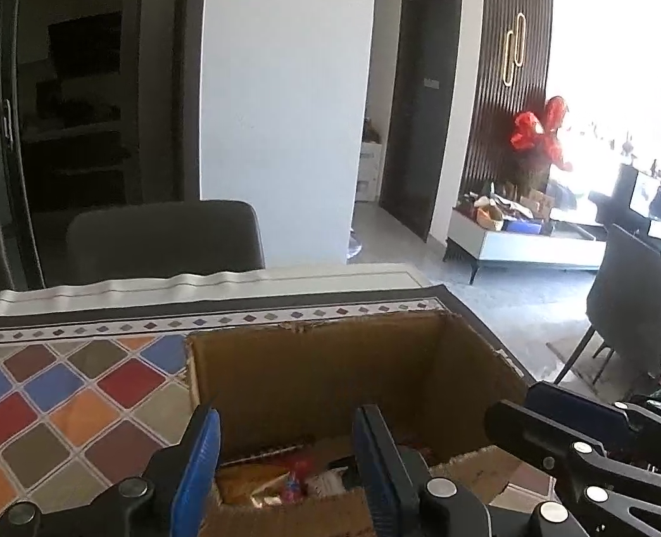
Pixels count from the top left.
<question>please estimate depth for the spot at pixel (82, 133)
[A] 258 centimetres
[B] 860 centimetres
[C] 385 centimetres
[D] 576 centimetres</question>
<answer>[A] 258 centimetres</answer>
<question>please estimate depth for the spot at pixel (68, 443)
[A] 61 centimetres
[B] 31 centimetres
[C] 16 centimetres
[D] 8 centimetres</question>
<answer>[B] 31 centimetres</answer>
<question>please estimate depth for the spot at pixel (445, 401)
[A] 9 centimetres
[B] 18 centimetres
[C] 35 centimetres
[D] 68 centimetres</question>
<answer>[C] 35 centimetres</answer>
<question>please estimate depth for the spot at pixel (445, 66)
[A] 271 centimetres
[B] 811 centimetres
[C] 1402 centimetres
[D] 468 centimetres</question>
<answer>[A] 271 centimetres</answer>
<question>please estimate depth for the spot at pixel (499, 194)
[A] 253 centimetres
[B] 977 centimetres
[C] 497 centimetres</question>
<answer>[A] 253 centimetres</answer>
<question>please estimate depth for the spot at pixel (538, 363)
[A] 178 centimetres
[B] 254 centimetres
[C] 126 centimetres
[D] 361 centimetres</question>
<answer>[A] 178 centimetres</answer>
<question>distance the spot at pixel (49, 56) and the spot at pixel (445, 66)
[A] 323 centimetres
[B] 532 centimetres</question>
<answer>[A] 323 centimetres</answer>
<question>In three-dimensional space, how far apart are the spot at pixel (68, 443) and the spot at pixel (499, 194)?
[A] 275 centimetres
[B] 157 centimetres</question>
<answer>[A] 275 centimetres</answer>
